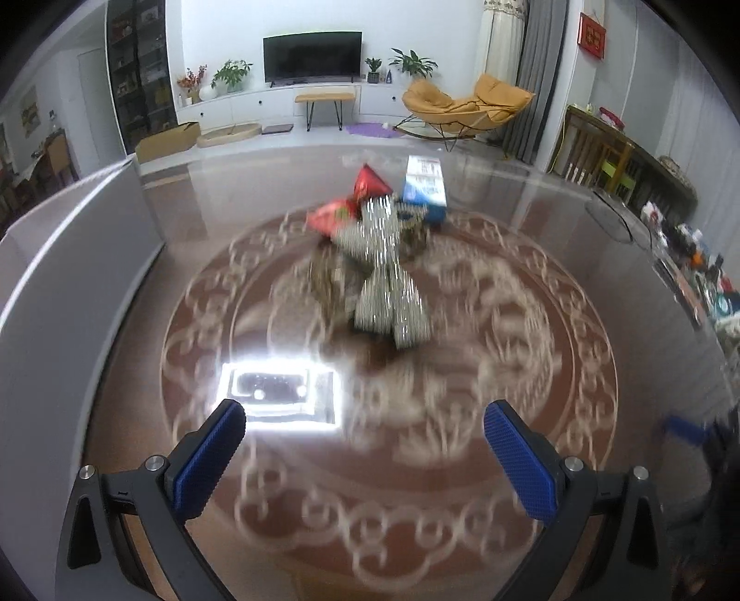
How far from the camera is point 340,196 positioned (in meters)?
0.291

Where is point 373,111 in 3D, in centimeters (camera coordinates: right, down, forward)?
(9.6, -189.3, 206.6)

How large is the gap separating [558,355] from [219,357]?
0.798 feet

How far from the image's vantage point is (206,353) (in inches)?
6.66

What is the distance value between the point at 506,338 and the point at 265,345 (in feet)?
0.549

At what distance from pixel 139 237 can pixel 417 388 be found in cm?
26.2

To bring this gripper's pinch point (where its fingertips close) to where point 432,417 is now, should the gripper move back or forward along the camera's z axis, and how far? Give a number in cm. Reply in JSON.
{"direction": "forward", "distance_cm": 2.2}

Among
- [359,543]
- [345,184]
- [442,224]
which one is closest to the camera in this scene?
[359,543]

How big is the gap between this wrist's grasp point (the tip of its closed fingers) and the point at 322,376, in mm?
42

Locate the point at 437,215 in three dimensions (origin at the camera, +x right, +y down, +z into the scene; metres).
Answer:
(0.071, -0.100, 0.250)

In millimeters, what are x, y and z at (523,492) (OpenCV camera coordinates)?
(51, 54, 67)

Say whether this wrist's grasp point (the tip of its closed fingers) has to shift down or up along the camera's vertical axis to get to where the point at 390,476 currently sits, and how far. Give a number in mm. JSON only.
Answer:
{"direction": "down", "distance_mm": 46}

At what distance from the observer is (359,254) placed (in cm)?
15.9

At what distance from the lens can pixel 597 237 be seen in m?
0.303

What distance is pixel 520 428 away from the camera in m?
0.083

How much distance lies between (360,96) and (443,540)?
2.801 m

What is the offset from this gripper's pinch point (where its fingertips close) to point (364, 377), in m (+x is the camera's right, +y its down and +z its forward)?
(0.001, -0.001, 0.036)

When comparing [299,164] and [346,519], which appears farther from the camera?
[299,164]

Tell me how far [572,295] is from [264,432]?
283mm

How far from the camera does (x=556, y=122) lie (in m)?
1.462

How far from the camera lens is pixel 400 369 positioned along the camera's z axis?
171 millimetres

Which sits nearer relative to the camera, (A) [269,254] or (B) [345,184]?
(A) [269,254]

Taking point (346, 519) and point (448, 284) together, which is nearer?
point (346, 519)

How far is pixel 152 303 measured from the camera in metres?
0.192

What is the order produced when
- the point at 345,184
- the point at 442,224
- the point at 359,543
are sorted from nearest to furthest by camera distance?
the point at 359,543 → the point at 442,224 → the point at 345,184

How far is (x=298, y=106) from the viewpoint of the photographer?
77.29 inches

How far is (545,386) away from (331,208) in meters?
0.219
